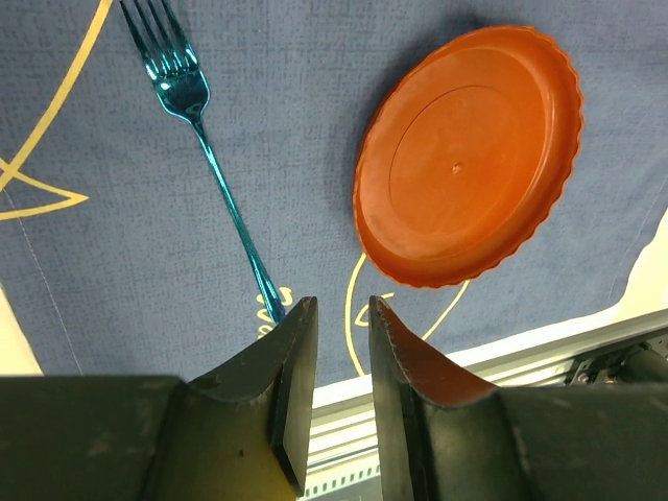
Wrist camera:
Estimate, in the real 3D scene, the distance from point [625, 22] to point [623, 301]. 33.2 centimeters.
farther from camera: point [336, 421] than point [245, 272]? Yes.
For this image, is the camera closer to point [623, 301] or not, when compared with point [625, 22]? No.
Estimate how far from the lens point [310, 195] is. 25.2 centimeters.
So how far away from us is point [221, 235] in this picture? 24.6 centimeters.
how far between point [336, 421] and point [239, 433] 38.1 centimeters.
